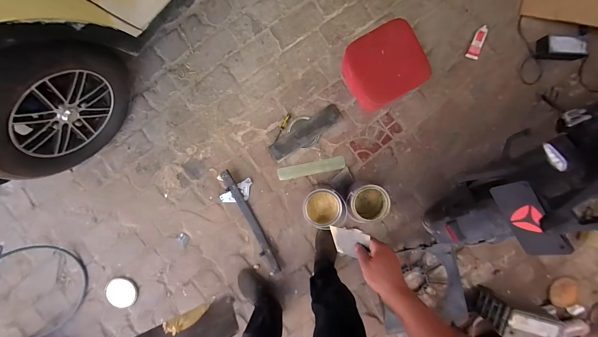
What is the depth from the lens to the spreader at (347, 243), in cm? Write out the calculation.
Opposite edges: (333, 238), (370, 238)
Real size parallel to the image plane: about 9.0 cm
Size in pixels = 370 - 333 = 37 px
Focal length: about 250 px
Distance from the camera = focal length * real size / size in pixels = 250 * 9.0 / 37 = 60.8 cm
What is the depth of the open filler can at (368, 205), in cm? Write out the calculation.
Opposite edges: (346, 203), (390, 203)
Real size parallel to the image plane: about 19.3 cm
Size in pixels = 390 - 346 = 44 px
Distance from the camera = focal length * real size / size in pixels = 250 * 19.3 / 44 = 109.7 cm
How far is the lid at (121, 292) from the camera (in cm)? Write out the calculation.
Opposite edges: (104, 292), (138, 292)
Real size parallel to the image plane: about 16.3 cm
Size in pixels = 138 - 104 = 34 px
Distance from the camera = focal length * real size / size in pixels = 250 * 16.3 / 34 = 119.9 cm
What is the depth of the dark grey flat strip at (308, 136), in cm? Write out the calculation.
Opposite edges: (272, 157), (340, 111)
Real size parallel to the image plane: about 37.6 cm
Size in pixels = sqrt((340 - 272)^2 + (157 - 111)^2) = 82 px
Distance from the camera = focal length * real size / size in pixels = 250 * 37.6 / 82 = 114.6 cm
